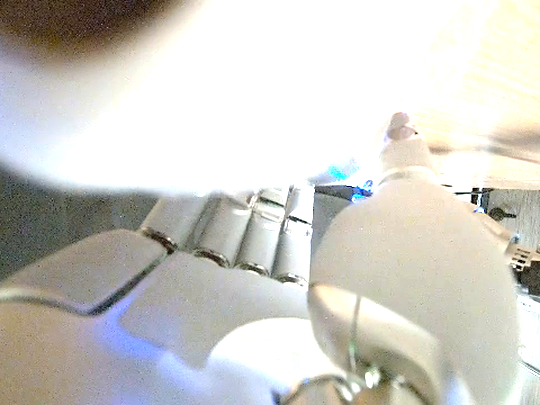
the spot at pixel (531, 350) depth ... 1.424 m
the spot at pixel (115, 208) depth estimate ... 0.693 m
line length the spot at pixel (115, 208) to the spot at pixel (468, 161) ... 0.768 m
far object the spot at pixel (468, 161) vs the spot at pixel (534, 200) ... the spot at pixel (534, 200)
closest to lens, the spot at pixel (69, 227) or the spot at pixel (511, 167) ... the spot at pixel (511, 167)
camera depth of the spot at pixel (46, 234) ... 0.671 m
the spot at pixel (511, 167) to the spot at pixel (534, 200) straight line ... 2.065 m
